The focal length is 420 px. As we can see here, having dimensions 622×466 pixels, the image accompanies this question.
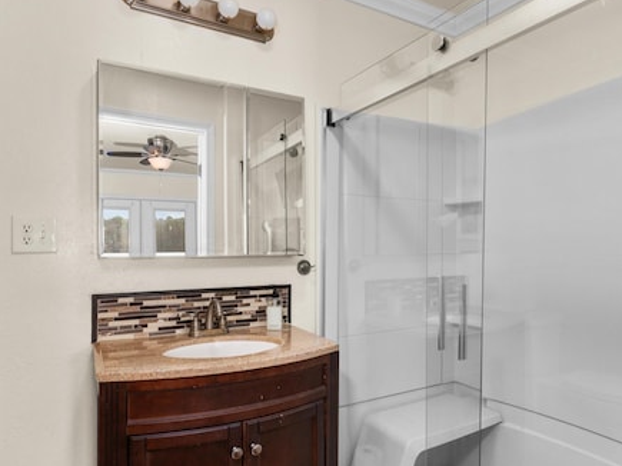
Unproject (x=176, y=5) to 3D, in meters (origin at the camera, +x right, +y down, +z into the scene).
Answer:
(-0.49, -0.83, 1.61)

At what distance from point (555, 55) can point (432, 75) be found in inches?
17.6

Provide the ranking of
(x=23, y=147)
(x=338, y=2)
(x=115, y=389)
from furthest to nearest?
(x=338, y=2)
(x=23, y=147)
(x=115, y=389)

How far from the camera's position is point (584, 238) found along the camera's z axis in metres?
1.60

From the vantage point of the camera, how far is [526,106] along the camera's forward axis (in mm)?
1742

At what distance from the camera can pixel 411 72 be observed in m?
1.59

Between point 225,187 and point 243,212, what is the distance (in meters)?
0.12

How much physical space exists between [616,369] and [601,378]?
0.07 meters

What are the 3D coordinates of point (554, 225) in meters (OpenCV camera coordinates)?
(1.00, -0.03, 1.71)

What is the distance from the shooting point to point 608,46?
1437mm

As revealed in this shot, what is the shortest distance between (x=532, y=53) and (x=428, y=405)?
1.33 metres

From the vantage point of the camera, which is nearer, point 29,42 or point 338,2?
point 29,42

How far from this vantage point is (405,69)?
5.30 feet

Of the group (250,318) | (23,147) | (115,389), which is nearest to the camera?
(115,389)

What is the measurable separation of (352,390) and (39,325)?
122 cm

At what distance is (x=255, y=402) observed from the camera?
47.3 inches

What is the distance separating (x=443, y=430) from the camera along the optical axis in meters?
1.42

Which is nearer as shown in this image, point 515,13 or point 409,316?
point 515,13

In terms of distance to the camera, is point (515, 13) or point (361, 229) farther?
point (361, 229)

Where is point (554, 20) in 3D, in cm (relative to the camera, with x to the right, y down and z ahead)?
(66, -57, 116)

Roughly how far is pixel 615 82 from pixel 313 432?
5.33ft

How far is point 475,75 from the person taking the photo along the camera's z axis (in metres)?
1.40

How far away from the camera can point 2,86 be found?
137 centimetres
